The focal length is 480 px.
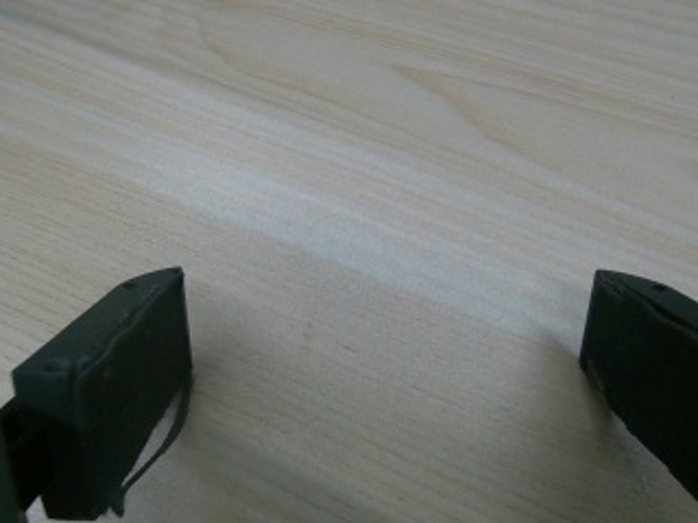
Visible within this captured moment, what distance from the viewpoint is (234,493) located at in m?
0.091

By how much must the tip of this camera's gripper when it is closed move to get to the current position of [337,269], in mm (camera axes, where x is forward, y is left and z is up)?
(2, 11, 5)

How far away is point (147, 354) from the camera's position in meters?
0.072

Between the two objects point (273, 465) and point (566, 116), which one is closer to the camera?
point (273, 465)

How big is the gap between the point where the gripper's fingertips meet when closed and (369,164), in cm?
3.7

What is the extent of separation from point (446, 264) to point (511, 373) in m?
0.029

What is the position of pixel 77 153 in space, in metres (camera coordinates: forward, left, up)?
(0.131, 0.076, 0.030)

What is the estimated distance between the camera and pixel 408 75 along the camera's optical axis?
0.146 meters

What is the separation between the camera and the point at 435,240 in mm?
118

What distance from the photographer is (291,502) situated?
0.298 feet

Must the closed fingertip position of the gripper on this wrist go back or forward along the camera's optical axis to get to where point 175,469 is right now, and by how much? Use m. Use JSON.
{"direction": "back", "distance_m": 0.019}

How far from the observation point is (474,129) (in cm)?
13.5

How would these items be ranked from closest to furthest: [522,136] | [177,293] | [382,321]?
[177,293], [382,321], [522,136]

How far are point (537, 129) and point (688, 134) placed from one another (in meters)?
0.043

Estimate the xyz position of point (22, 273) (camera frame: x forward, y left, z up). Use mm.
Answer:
(113, 79, -3)

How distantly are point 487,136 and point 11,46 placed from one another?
15.3 centimetres

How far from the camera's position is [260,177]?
12.7 centimetres

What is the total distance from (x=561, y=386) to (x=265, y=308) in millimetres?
67

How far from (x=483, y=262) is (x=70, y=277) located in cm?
10.0

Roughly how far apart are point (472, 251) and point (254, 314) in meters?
0.055

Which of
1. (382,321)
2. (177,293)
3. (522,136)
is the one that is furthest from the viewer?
(522,136)

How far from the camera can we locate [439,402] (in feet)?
0.327

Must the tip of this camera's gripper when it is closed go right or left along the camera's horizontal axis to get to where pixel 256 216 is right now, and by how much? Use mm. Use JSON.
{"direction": "left", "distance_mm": 31}

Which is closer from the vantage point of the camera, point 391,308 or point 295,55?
point 391,308

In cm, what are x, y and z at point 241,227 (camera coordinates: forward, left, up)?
(12.0, 2.7, 0.9)

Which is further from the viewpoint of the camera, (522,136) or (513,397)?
(522,136)

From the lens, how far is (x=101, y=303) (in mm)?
72
